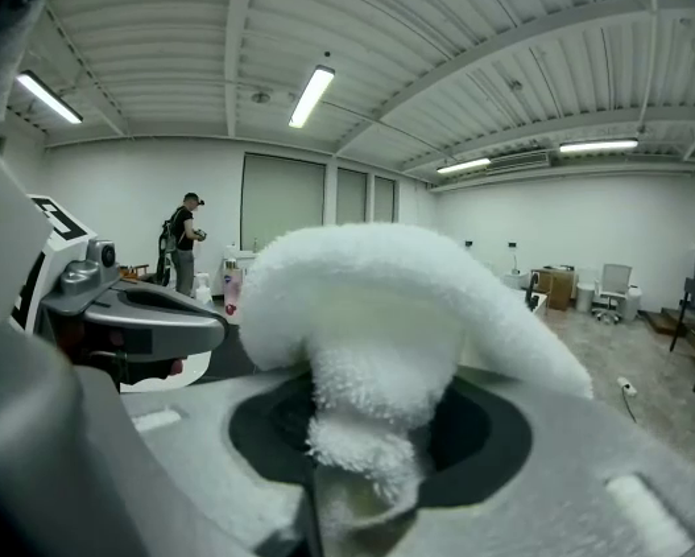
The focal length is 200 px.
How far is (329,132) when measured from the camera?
310.7cm

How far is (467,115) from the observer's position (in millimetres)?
2041

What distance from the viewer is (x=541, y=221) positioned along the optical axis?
2896 millimetres

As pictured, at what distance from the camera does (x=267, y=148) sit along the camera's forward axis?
324.0cm

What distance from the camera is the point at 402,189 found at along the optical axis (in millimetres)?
4785

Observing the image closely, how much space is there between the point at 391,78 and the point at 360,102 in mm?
625

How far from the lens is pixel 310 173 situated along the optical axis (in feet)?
12.537

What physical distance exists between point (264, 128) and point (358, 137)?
5.466 ft

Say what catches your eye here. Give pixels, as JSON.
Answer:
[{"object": "towel", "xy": [373, 297]}]

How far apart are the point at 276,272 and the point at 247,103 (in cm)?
350.4

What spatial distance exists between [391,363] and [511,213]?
519.2 centimetres

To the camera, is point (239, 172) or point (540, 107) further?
point (239, 172)

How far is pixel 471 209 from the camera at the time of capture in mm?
4366

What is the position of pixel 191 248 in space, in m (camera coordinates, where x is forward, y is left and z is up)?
(2.333, 2.052, 0.346)

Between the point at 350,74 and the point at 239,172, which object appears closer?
the point at 350,74

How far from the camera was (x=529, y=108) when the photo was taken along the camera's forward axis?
1441 millimetres

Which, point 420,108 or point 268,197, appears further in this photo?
point 268,197

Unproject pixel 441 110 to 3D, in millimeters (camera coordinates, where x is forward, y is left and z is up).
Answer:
(2065, -1256, 2376)
